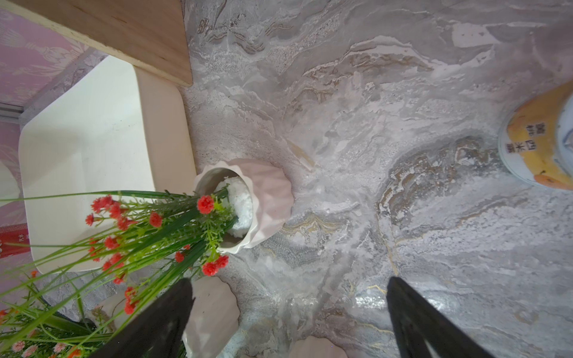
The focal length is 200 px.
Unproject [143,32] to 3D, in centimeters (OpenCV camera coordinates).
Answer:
(-17.7, -16.4, 24.7)

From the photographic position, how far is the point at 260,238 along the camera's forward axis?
20.5cm

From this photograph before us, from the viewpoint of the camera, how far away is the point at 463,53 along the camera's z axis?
183mm

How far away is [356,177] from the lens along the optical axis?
0.222 metres

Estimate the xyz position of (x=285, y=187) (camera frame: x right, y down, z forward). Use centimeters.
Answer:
(-0.2, 1.3, 23.5)

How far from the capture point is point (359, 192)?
22.1cm

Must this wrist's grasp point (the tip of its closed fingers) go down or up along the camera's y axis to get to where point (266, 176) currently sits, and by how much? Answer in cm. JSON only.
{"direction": "up", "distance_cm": 5.0}

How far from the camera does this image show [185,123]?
309 millimetres

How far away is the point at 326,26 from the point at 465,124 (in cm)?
17.2

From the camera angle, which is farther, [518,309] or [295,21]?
[295,21]

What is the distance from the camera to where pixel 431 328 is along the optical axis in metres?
0.070

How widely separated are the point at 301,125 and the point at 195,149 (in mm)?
175

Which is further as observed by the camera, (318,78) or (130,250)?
(318,78)

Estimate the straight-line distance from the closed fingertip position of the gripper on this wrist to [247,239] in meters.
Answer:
0.098

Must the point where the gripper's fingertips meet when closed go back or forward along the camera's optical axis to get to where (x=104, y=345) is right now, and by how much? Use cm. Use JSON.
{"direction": "back", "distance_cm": 3.4}

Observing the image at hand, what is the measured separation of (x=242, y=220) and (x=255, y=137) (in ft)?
0.367

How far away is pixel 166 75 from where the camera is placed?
276 mm

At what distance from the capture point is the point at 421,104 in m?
0.197

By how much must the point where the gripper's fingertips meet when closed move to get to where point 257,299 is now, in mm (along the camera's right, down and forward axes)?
(-41, 110, 182)

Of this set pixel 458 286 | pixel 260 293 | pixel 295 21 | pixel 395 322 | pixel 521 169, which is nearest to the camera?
pixel 395 322

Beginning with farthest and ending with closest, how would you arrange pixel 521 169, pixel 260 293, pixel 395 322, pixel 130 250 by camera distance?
pixel 260 293 > pixel 521 169 > pixel 130 250 > pixel 395 322

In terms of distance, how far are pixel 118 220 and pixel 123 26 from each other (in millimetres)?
220

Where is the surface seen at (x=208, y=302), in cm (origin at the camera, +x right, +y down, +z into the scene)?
(-10.1, 15.4, 26.0)

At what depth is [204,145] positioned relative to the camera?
305mm

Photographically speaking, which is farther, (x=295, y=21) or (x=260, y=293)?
(x=260, y=293)

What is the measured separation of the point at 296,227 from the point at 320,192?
5.2 cm

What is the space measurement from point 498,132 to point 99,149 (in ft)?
1.993
